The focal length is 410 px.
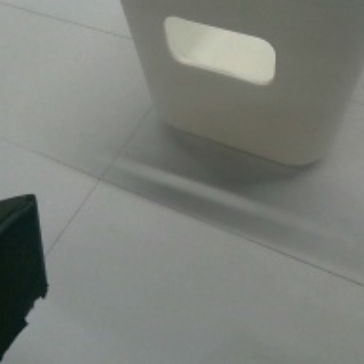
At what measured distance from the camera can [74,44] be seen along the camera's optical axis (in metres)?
0.254

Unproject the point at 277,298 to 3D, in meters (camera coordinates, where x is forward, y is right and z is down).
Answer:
(0.158, 0.038, 0.046)

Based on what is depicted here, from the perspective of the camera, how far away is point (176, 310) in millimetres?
160

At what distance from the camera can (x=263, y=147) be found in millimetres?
181

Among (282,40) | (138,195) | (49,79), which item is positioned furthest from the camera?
(49,79)

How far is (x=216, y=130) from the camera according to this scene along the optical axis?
18.6cm

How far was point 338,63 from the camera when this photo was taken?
4.97 inches

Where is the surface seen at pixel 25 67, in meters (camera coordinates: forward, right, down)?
(0.247, -0.092, -0.068)

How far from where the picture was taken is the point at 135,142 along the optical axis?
0.682 ft

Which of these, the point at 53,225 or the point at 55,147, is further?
the point at 55,147

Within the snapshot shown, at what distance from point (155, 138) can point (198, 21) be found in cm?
8.2

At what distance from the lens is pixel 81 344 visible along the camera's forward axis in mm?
158

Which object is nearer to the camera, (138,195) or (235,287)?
(235,287)

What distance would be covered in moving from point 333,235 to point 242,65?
4.17 inches

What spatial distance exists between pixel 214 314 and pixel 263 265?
1.11 inches

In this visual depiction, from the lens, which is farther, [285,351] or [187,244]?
[187,244]

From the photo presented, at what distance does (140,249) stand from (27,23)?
0.181 m

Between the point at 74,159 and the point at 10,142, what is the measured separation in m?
0.038

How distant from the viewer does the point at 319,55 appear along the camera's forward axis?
0.408 ft

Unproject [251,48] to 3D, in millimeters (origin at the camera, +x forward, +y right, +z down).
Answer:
(230, 40, -75)

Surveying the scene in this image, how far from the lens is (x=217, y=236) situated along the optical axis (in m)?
0.175

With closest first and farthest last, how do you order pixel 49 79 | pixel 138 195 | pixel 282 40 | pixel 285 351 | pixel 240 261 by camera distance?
pixel 282 40 < pixel 285 351 < pixel 240 261 < pixel 138 195 < pixel 49 79

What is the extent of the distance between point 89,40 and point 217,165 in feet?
0.403
